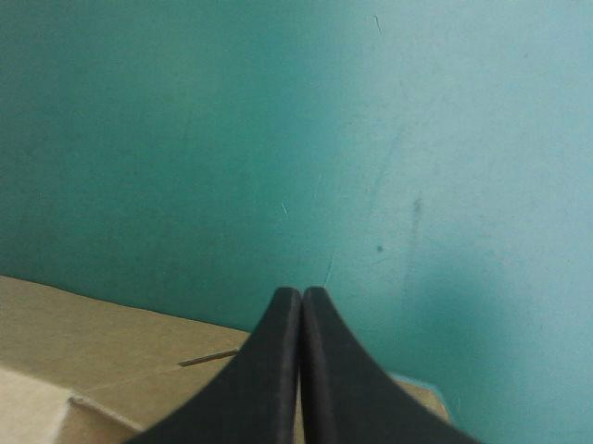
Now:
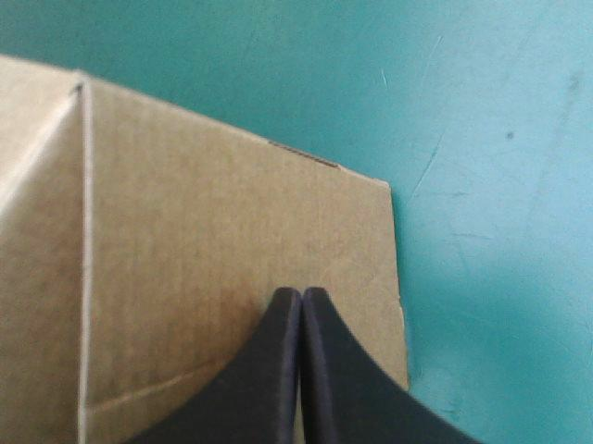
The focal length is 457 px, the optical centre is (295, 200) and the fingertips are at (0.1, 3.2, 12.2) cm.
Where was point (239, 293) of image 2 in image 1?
out of view
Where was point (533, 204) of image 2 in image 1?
[403, 300]
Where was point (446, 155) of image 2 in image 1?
[338, 267]
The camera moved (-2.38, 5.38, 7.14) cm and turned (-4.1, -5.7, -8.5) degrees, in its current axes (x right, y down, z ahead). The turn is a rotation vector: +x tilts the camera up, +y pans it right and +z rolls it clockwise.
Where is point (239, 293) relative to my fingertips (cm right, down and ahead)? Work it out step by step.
In image 1: out of view, so can't triangulate
Depth: about 11.7 cm
Right of the camera = (x - centre x) * depth / focal length = (239 - 295) * 11.7 / 457 = -1.4 cm
Down from the camera = (y - centre y) * depth / focal length = (293 - 200) * 11.7 / 457 = 2.4 cm
From the fingertips = (right, down, depth) - fingertips = (-1.4, 2.4, 11.7) - (0.1, 3.2, 12.2) = (-1.5, -0.8, -0.5) cm
Between the fingers? yes
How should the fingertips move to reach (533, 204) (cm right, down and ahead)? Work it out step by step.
In image 1: (403, 300)
Lens distortion: small
Corrected for the turn = (403, 300) rotated by (4.1, 5.7, 8.5) degrees = (436, 287)
Parallax in x = 436 - 533 = -97 px
Pixels from centre = 436 - 295 = 141 px
Depth = (focal length * move right - pixels from centre * move ahead) / parallax = (457 * (-2.38) - 141 * 7.14) / (-97) = (-1087.66 - 1006.74) / (-97) = -2094.4 / (-97) = 21.6 cm
Right of the camera = (x - centre x) * depth / focal length = (533 - 295) * 21.6 / 457 = 11.2 cm
Down from the camera = (y - centre y) * depth / focal length = (204 - 200) * 21.6 / 457 = 0.2 cm
From the fingertips = (right, down, depth) - fingertips = (11.2, 0.2, 21.6) - (0.1, 3.2, 12.2) = (11.1, -3.0, 9.4) cm
Between the fingers? no
